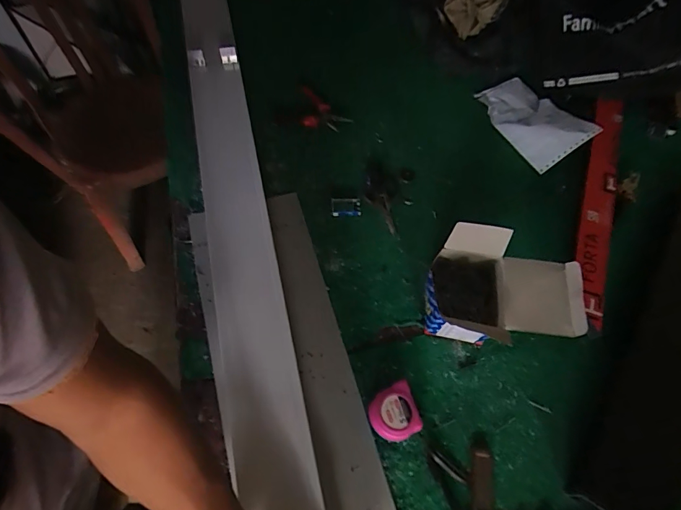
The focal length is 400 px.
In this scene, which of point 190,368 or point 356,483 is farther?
point 190,368

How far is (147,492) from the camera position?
33.6 cm

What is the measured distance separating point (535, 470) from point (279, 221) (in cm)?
53.6

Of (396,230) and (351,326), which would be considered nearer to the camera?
(351,326)

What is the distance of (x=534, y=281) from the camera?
580 millimetres

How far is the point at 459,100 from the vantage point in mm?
877

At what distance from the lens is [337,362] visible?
0.608 metres

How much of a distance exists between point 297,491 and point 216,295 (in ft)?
1.003

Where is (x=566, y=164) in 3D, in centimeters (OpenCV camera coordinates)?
(44.0, -17.6, 78.4)

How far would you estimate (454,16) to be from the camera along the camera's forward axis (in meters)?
0.910

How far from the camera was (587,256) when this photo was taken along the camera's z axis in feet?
2.152

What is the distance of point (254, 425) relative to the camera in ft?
1.831

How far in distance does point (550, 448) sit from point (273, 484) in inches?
15.39

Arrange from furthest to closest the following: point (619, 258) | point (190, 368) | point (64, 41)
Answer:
point (64, 41), point (619, 258), point (190, 368)

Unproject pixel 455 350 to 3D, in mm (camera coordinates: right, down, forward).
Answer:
(183, 150, 638)

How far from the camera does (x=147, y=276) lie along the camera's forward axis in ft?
4.396

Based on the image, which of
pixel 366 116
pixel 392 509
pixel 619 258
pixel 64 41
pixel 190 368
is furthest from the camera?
pixel 64 41

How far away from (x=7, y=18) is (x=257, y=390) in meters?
1.488

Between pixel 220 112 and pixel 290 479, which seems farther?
pixel 220 112

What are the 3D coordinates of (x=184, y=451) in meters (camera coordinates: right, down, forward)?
(-0.127, 0.160, 0.328)

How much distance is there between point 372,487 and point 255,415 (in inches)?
7.29

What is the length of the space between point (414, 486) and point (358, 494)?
0.079 metres

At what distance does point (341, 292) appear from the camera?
0.670 metres
